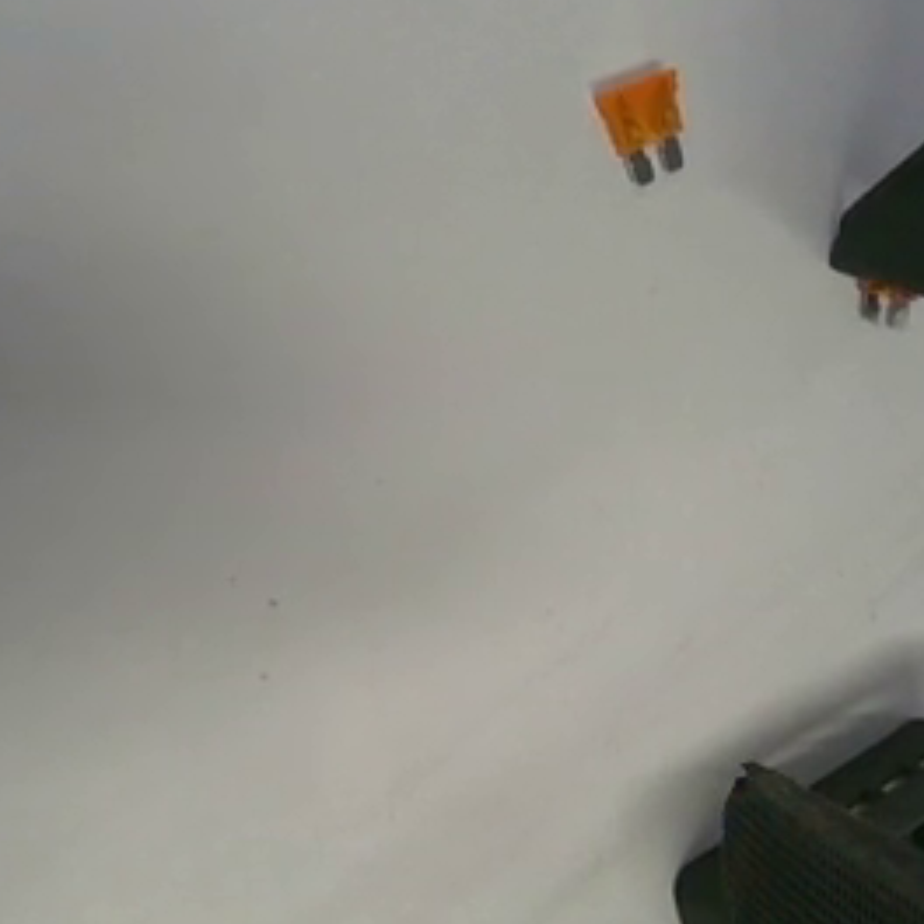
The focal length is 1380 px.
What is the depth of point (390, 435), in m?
0.240
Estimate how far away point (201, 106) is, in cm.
22.1
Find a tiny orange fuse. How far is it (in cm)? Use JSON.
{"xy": [635, 106], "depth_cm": 26.5}
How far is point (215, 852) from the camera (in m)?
0.225
